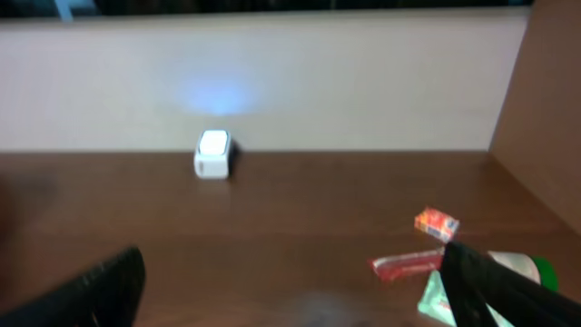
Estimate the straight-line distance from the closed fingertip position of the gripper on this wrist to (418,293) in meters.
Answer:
0.483

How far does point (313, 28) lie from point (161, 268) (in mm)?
630

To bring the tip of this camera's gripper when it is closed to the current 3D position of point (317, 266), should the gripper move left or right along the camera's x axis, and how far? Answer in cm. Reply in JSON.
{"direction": "right", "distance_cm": 5.4}

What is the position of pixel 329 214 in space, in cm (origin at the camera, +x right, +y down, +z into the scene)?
(9.4, 11.7, 65.8)

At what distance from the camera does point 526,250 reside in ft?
1.804

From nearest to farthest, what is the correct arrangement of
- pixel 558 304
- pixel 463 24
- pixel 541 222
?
pixel 558 304 → pixel 541 222 → pixel 463 24

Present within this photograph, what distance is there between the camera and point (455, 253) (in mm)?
87

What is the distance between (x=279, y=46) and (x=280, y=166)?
316 millimetres

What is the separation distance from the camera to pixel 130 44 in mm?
760

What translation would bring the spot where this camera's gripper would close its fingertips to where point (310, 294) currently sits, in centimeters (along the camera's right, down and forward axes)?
(3.9, 18.8, 39.9)

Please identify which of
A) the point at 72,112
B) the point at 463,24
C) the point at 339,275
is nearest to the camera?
the point at 339,275

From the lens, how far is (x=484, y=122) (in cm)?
81.8

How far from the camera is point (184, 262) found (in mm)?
565

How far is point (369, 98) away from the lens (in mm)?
801

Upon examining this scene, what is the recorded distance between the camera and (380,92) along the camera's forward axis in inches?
31.14

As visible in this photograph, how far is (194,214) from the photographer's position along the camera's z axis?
2.224ft

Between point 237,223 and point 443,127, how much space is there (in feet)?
2.061

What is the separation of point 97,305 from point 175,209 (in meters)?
0.667

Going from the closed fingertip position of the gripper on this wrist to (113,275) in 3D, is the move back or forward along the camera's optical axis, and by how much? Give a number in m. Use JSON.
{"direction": "back", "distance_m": 0.018}

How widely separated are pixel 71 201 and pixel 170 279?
408mm

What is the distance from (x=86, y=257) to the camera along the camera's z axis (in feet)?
1.910

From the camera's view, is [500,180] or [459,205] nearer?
[459,205]

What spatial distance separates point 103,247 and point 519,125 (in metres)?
1.004

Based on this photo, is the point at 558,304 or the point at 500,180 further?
the point at 500,180

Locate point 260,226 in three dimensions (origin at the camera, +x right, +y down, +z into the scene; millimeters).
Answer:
(-60, 139, 637)

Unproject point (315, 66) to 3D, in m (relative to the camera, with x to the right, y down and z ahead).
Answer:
(0.072, -0.248, 0.766)

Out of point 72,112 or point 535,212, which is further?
point 72,112
